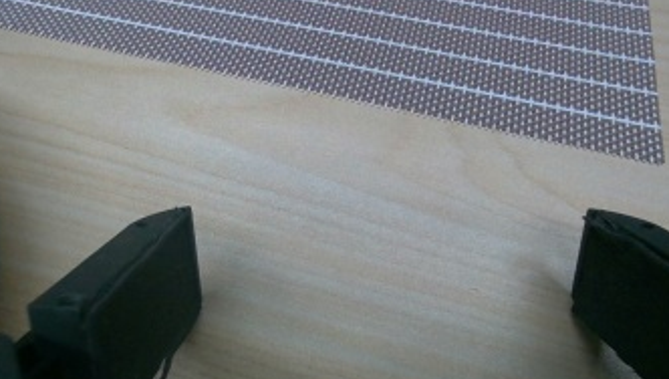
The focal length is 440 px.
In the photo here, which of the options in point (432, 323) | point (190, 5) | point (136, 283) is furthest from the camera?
point (190, 5)

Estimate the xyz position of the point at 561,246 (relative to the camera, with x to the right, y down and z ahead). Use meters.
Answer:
(0.055, 0.014, 0.104)

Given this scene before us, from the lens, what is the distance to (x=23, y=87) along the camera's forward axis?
134 millimetres

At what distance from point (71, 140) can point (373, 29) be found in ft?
0.313

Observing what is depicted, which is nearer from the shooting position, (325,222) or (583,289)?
(583,289)

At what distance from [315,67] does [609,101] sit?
87mm

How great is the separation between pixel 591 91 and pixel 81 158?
0.479 feet

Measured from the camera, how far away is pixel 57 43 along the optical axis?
0.467 feet

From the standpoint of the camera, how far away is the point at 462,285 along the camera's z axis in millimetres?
100

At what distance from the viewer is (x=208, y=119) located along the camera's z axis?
0.126 m

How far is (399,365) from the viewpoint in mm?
93

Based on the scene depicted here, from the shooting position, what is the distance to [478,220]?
0.108 meters

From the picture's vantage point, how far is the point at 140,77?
0.440 ft

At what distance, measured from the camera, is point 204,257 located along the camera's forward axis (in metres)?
0.106

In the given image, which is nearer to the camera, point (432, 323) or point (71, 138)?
point (432, 323)

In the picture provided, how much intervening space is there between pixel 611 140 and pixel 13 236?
159mm

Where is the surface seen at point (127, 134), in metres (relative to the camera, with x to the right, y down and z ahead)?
(-0.058, -0.015, 0.124)
